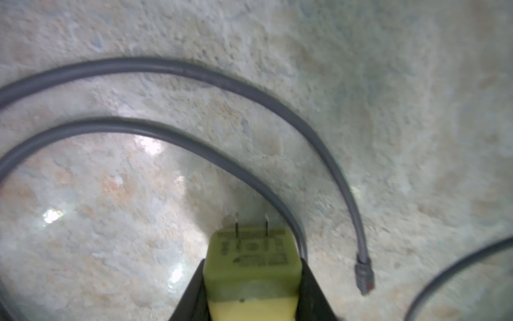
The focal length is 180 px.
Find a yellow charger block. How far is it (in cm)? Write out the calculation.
Pixel: (253, 265)
Opposite edges: (203, 274), (301, 274)
Size in pixels = 301 − 203 = 98 px
Real size ≈ 4.0 cm
Distance from the camera = focal length × real size / size in pixels = 180 × 4.0 / 98 = 7.3 cm
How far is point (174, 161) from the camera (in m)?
0.09
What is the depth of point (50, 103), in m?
0.07
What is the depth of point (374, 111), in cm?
8.9
